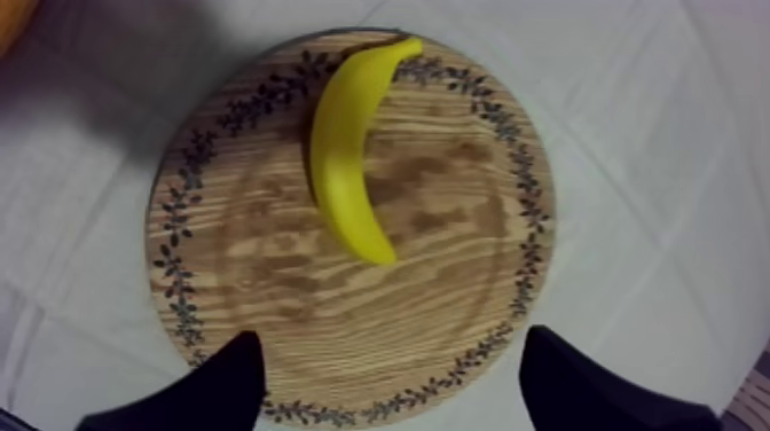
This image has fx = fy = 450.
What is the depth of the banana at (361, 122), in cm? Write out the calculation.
True span ≈ 13.4 cm
Endpoints: (347, 248), (370, 46)
Span in pixels = √((370 − 347)² + (248 − 46)²) = 203 px
Depth = focal length × true span / span in pixels = 450 × 13.4 / 203 = 29.7 cm
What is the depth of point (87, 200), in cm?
25.3
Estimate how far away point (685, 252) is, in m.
0.468
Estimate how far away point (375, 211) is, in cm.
31.5
